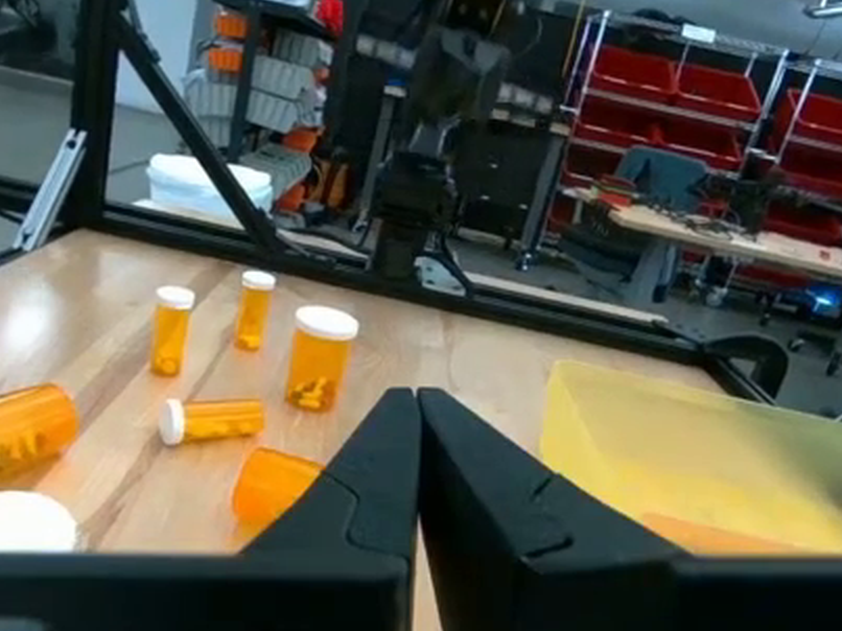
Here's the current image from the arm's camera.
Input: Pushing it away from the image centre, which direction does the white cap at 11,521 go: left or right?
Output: left
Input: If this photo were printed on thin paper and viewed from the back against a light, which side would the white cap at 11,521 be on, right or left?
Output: right
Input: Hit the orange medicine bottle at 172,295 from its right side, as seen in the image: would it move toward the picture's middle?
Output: no
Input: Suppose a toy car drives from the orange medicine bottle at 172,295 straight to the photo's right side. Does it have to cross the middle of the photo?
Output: yes
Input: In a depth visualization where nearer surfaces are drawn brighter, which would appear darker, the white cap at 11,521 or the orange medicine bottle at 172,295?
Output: the orange medicine bottle
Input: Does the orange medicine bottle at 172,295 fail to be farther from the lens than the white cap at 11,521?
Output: no
